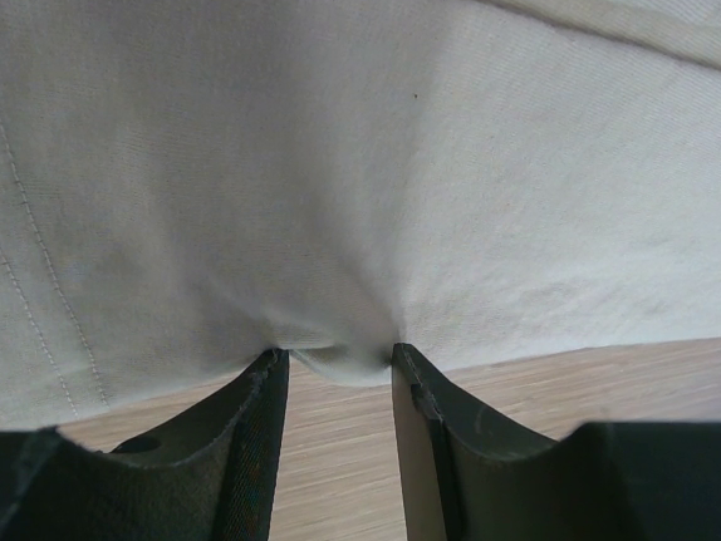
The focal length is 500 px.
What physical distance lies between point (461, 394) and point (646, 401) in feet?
0.91

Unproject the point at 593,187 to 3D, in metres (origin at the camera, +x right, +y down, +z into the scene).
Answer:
(0.065, -0.023, 0.139)

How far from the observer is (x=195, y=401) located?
15.5cm

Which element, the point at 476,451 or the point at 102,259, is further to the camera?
the point at 102,259

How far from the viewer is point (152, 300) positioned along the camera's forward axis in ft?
0.39

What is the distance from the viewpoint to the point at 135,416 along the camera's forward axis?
5.93 inches

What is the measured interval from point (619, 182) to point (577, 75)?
0.04m

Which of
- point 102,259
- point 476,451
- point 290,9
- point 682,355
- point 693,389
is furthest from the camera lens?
point 693,389

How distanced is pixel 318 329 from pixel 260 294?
2.4cm

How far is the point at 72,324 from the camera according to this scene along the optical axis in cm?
11.6

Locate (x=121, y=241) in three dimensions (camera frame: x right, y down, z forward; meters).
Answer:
(-0.052, -0.006, 0.105)

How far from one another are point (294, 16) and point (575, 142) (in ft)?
0.26

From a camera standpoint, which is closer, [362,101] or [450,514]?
[450,514]

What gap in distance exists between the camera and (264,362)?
120 millimetres

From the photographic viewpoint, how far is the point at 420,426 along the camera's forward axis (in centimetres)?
8.8

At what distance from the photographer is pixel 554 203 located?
13.9 centimetres

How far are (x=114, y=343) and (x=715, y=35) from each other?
0.16 meters

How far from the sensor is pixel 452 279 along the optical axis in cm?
14.8

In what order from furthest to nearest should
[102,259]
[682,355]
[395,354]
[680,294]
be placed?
[682,355]
[680,294]
[395,354]
[102,259]

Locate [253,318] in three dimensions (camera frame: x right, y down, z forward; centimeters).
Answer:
(-2.9, 1.3, 13.4)

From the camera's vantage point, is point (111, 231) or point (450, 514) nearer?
point (450, 514)

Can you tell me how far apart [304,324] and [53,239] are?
6.7cm

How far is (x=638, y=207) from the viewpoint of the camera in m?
0.15
